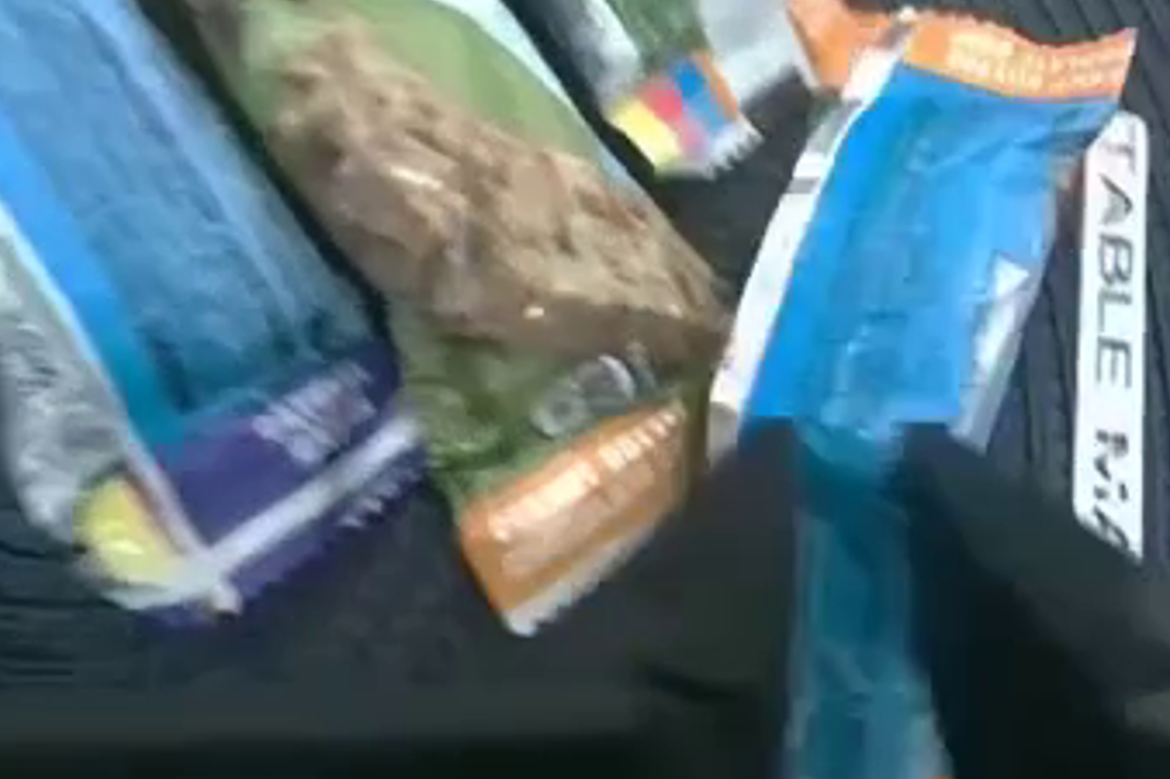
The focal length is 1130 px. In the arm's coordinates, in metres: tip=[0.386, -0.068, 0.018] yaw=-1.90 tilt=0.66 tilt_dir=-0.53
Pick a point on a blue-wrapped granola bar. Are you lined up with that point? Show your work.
Blue-wrapped granola bar: pixel (908, 282)
Where the gripper would land if lowered straight down: (847, 464)
Error right in the image ≈ 0.006 m
Error up in the image ≈ 0.018 m
Image right, in the arm's axes = (cos(yaw), sin(yaw)) = (cos(-1.90), sin(-1.90)) = (-0.323, -0.946)
Image up, in the arm's axes = (-sin(yaw), cos(yaw)) = (0.946, -0.323)
Move = error right · image right + error up · image up = 0.006 · (-0.323, -0.946) + 0.018 · (0.946, -0.323) = (0.015, -0.011) m
Target = tip + move = (0.386, -0.068) + (0.015, -0.011) = (0.401, -0.079) m
Length of the move = √(0.015² + (-0.011)²) = 0.019 m
Lined up (within 0.02 m)? 0.019 < 0.02, so yes
